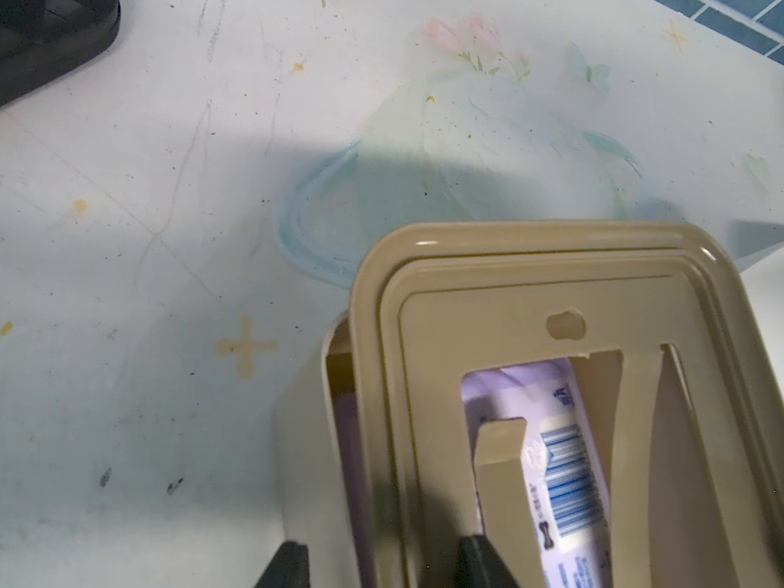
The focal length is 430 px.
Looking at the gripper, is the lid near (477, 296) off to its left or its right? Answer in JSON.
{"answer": "right"}

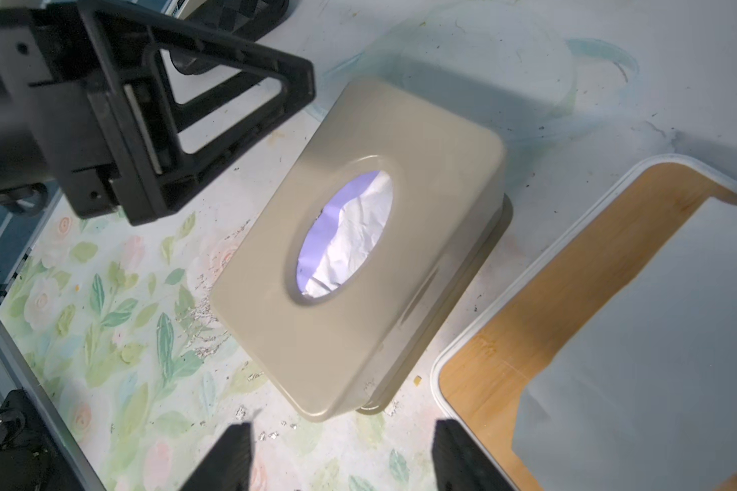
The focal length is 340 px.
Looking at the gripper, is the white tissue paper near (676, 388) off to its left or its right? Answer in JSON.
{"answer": "right"}

